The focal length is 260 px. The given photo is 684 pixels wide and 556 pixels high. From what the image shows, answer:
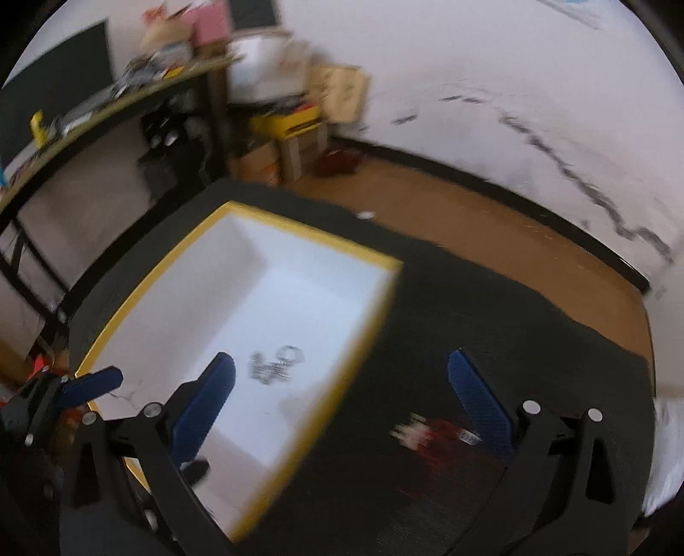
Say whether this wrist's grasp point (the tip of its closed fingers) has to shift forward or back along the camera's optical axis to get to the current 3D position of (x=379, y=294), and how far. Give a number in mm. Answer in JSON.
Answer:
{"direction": "forward", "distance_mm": 109}

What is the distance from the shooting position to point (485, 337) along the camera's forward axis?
31.9 cm

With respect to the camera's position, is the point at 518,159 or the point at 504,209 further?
the point at 504,209

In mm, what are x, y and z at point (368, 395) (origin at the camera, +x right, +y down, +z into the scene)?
(28, 131, 278)

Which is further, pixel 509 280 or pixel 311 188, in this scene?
pixel 311 188

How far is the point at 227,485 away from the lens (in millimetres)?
201

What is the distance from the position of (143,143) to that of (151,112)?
239 mm

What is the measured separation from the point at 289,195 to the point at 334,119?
3.480 ft

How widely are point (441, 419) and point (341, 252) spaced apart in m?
0.223

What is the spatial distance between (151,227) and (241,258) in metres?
1.186

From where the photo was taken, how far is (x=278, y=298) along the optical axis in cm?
35.5

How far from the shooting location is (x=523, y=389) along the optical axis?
0.267 meters

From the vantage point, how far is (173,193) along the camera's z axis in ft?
2.934

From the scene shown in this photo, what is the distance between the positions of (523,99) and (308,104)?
43.43 inches

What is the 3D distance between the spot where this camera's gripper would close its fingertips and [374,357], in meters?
0.190

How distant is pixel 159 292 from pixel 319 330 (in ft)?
0.695

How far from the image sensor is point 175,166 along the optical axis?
31.92 inches

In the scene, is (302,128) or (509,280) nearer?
(509,280)

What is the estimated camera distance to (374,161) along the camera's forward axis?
1.512 m

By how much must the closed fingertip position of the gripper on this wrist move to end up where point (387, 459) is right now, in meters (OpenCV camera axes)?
(0.046, 0.155, 0.102)

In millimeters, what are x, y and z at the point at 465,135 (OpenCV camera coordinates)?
(652, -781, 1136)

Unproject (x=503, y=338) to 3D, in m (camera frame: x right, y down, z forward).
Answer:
(0.227, 0.082, 0.315)

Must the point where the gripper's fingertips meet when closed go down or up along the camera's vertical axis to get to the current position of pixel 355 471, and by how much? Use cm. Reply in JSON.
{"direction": "down", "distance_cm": 16.6}

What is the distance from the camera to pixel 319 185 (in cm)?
133.2

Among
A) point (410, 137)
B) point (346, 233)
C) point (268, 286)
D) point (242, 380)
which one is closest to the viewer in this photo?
point (242, 380)

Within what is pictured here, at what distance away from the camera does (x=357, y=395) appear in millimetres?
279

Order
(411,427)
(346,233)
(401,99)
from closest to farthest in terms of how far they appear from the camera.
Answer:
1. (411,427)
2. (346,233)
3. (401,99)
